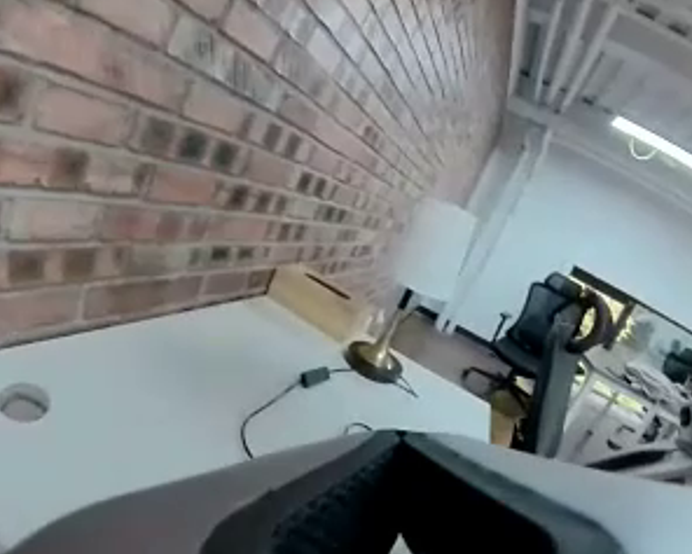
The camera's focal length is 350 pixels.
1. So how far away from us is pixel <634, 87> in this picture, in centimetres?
Roughly 210.8 centimetres
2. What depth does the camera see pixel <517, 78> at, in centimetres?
Roughly 251.9 centimetres
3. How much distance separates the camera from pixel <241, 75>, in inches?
Roughly 18.6 inches
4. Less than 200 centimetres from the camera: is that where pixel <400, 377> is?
Yes
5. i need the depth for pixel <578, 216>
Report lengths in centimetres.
Roughly 309.9 centimetres
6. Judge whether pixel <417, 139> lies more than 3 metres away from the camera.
No
